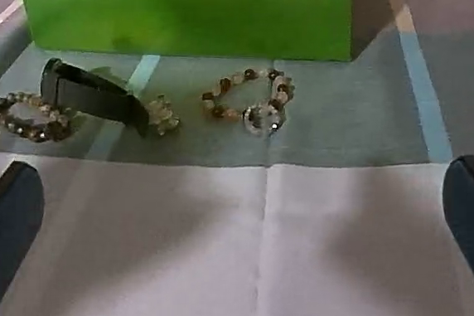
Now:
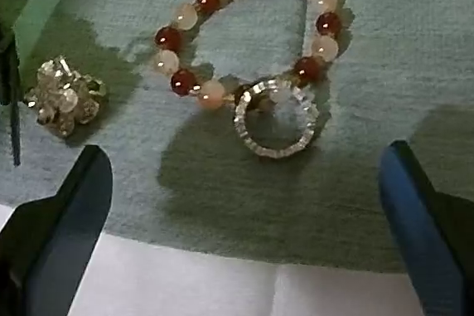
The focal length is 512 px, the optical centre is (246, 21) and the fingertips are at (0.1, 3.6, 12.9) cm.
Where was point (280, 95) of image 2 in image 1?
[262, 113]
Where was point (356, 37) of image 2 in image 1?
[296, 94]
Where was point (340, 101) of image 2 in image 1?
[290, 114]
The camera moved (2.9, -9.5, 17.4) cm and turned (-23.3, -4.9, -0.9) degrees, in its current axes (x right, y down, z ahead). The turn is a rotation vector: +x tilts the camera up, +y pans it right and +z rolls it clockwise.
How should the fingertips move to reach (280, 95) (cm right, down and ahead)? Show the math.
In image 1: (262, 113)
Lens distortion: small
Without the rotation = (262, 113) rotated by (23.3, 4.9, 0.9) degrees = (307, -98)
Disparity in y = -98 - 95 = -193 px
Pixels from centre = -98 - 21 = -119 px
Depth = (focal length · move down - pixels from centre · move ahead) / disparity = (512 · (-9.5) - (-119) · 17.4) / (-193) = (-4864 - (-2070.6)) / (-193) = -2793.4 / (-193) = 14.5 cm
Right of the camera = (x - centre x) · depth / focal length = (280 - 246) · 14.5 / 512 = 1.0 cm
Down from the camera = (y - centre y) · depth / focal length = (95 - 21) · 14.5 / 512 = 2.1 cm
Offset = (right, down, depth) - fingertips = (1.0, 2.1, 14.5) - (0.1, 3.6, 12.9) = (0.9, -1.5, 1.6) cm
Between the fingers? no
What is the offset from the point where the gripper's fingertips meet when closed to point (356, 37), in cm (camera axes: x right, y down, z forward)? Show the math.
In image 1: (296, 94)
Lens distortion: small
Without the rotation = (296, 94) rotated by (23.3, 4.9, 0.9) degrees = (344, -117)
Disparity in y = -117 - 37 = -154 px
Pixels from centre = -117 - 21 = -138 px
Depth = (focal length · move down - pixels from centre · move ahead) / disparity = (512 · (-9.5) - (-138) · 17.4) / (-154) = (-4864 - (-2401.2)) / (-154) = -2462.8 / (-154) = 16.0 cm
Right of the camera = (x - centre x) · depth / focal length = (356 - 246) · 16.0 / 512 = 3.4 cm
Down from the camera = (y - centre y) · depth / focal length = (37 - 21) · 16.0 / 512 = 0.5 cm
Offset = (right, down, depth) - fingertips = (3.4, 0.5, 16.0) - (0.1, 3.6, 12.9) = (3.3, -3.1, 3.1) cm
Between the fingers? no
